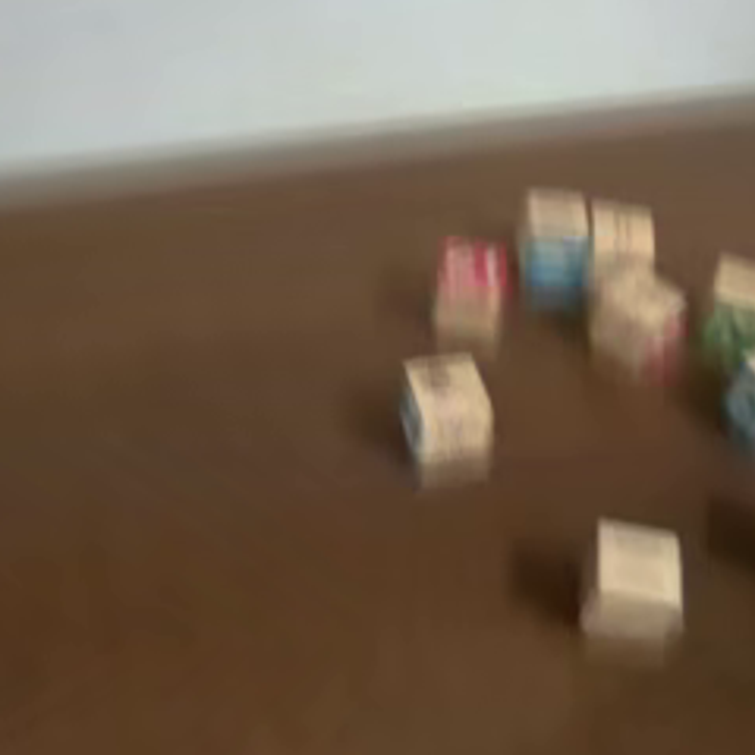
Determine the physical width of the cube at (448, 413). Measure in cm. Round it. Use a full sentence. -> The physical width of the cube at (448, 413) comes out to 4 centimeters.
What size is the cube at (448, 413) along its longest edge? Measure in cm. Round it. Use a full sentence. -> Tip to tip, the cube at (448, 413) measures about 5 centimeters.
